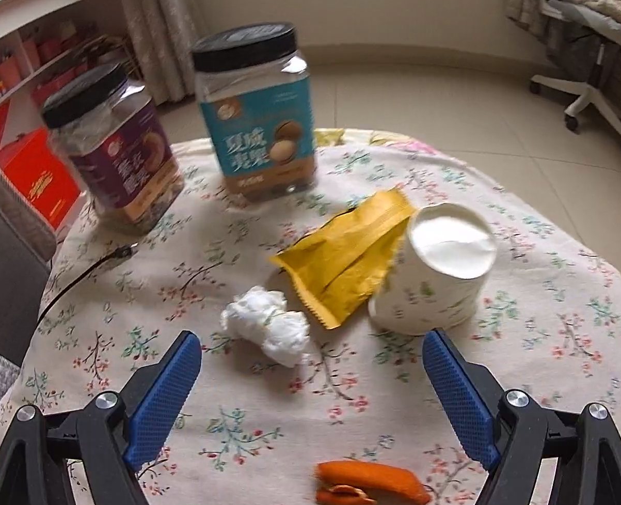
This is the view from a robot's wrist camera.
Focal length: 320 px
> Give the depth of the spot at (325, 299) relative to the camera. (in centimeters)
22.2 cm
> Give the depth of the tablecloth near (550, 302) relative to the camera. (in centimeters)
20.8 cm
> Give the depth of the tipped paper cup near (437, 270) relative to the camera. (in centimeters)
15.2 cm
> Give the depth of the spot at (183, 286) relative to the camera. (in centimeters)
25.2 cm
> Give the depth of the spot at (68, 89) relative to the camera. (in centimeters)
20.0 cm
